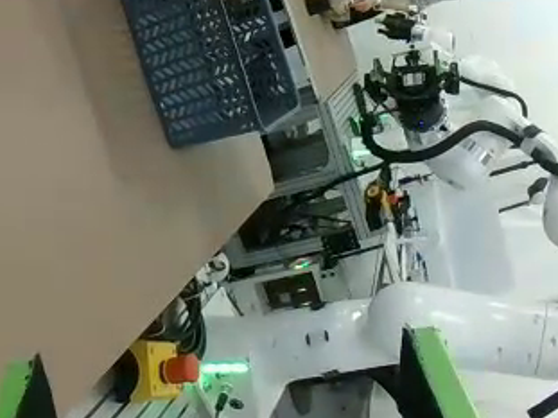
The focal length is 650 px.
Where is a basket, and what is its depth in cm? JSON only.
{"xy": [210, 54], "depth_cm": 75.8}
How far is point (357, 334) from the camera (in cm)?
91.0
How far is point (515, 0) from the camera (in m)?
4.033
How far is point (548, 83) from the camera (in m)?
4.083
